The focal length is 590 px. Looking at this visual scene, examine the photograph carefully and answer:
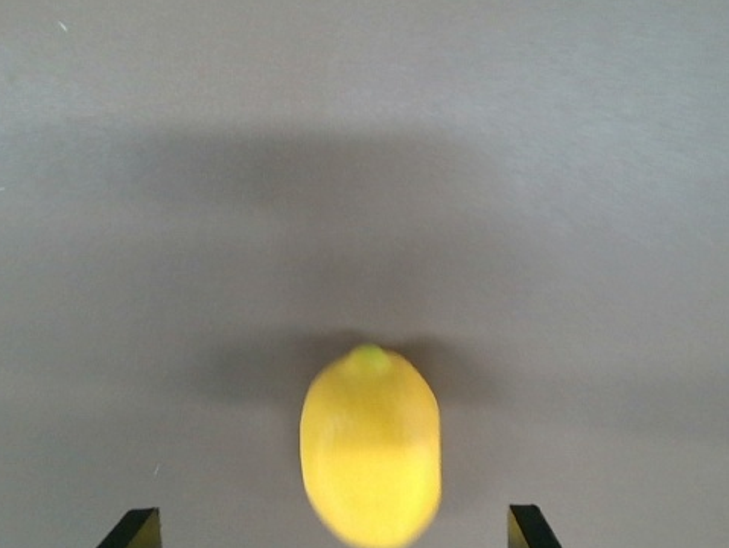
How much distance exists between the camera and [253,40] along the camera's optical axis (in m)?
0.26

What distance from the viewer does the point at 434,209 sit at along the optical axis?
0.26m

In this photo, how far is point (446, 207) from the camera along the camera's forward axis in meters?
0.26

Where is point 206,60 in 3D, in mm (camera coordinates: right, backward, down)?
(-69, -260, -92)

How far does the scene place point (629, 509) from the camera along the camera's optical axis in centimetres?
27.3

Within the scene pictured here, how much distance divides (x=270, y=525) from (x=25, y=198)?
20.2 centimetres

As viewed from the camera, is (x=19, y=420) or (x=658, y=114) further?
(x=19, y=420)

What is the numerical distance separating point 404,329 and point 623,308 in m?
0.10

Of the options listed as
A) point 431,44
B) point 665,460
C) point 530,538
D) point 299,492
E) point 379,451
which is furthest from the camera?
point 299,492

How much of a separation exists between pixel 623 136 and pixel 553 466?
153mm

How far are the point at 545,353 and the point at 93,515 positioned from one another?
0.25 m

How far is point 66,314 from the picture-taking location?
29.3 centimetres

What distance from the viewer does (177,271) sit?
28.0 centimetres

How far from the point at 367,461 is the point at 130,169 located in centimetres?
17.0

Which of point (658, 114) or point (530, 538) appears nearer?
point (530, 538)

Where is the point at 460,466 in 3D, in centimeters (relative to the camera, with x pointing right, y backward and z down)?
(4.7, -28.1, 9.4)

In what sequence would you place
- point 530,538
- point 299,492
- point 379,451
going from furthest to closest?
point 299,492
point 379,451
point 530,538

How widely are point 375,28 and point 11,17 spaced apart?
16.3 centimetres

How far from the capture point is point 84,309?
29.1 cm

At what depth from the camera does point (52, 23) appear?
0.872ft

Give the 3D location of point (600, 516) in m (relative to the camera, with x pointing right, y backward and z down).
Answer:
(0.114, -0.276, 0.117)

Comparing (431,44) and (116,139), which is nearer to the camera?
(431,44)

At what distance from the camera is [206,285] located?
28.0 centimetres
